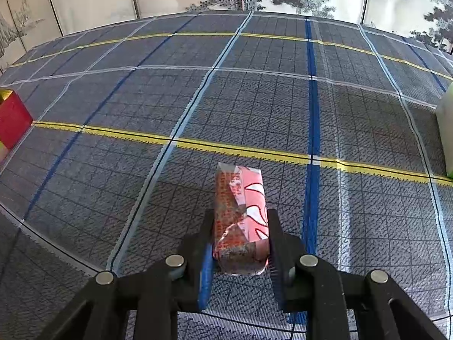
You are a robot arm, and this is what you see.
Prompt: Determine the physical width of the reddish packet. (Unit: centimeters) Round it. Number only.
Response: 2

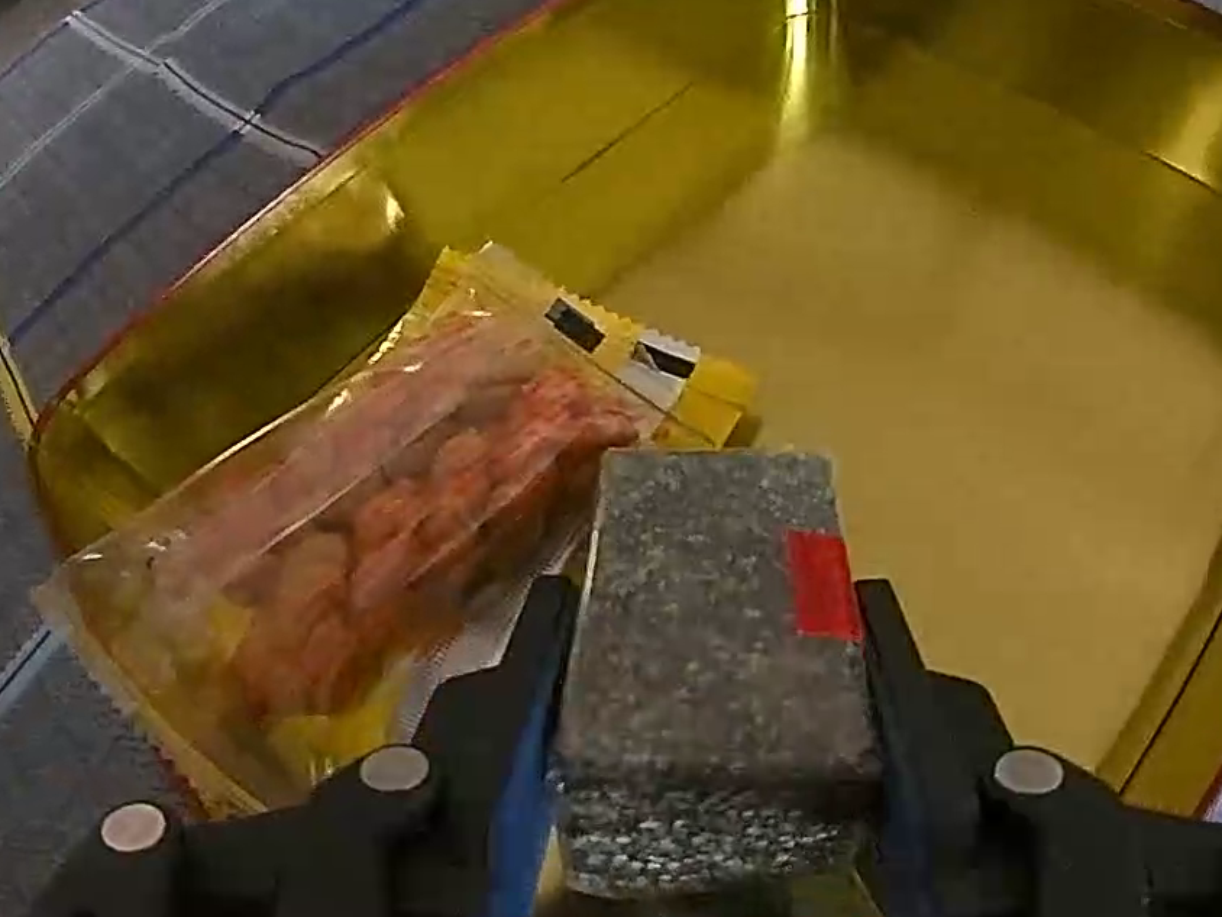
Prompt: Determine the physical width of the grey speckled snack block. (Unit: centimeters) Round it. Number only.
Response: 3

